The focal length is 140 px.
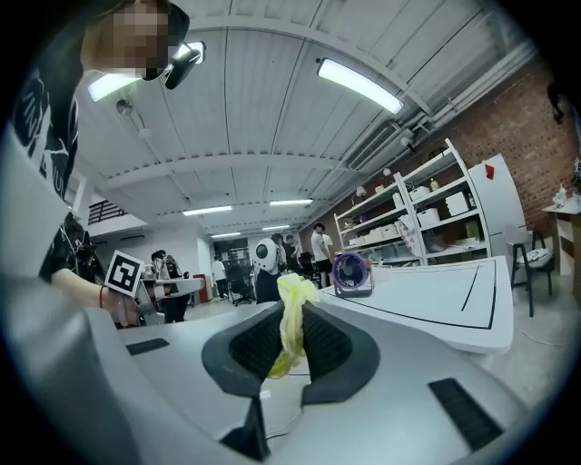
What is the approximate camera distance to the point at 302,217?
610.2 cm

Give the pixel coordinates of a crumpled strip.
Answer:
[290, 313]

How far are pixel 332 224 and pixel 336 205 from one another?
742 mm

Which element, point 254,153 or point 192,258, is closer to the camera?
point 254,153

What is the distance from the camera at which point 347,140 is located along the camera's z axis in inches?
87.61

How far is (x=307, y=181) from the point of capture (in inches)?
137.70

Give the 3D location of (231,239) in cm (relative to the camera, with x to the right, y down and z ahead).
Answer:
(-256.7, 24.2, 550.6)

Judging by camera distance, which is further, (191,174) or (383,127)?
(191,174)

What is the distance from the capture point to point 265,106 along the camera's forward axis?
4.609 feet

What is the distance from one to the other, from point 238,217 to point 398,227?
4832 millimetres

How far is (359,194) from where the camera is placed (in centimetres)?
281.3

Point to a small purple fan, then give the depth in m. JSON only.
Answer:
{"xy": [351, 272], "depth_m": 0.539}

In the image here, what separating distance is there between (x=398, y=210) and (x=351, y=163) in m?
1.377

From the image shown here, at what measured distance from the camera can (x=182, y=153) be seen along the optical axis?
171.6cm

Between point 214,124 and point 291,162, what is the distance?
1465 millimetres

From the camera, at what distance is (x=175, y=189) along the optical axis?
244.3cm

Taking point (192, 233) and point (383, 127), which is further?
point (192, 233)

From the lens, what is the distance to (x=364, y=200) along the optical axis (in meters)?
2.927

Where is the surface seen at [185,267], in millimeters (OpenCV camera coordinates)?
(-3757, 1189, 4030)
